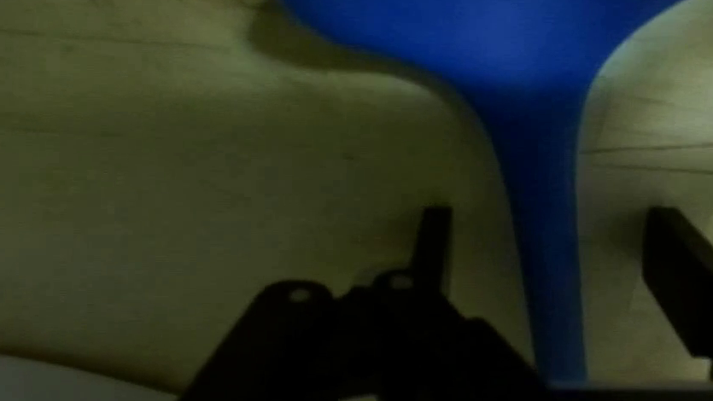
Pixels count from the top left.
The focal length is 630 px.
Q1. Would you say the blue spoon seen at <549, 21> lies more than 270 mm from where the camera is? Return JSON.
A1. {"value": false}

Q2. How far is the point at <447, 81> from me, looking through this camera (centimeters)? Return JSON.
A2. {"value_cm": 13}

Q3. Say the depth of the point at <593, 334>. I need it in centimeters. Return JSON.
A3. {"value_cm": 18}

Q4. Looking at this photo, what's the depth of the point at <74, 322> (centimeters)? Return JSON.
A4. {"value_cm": 18}

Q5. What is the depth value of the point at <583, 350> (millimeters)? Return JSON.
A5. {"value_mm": 163}

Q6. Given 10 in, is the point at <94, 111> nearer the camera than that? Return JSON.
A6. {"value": true}

